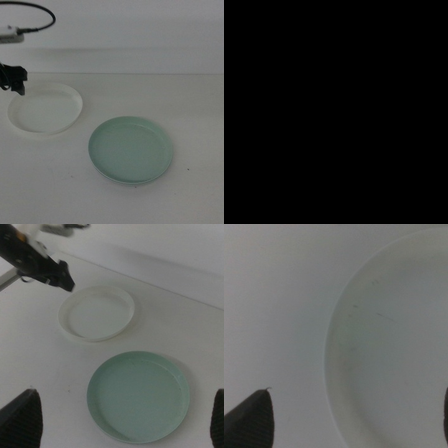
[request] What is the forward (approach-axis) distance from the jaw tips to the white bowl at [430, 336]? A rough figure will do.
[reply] about 10 centimeters
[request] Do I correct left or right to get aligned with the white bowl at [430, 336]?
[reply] right
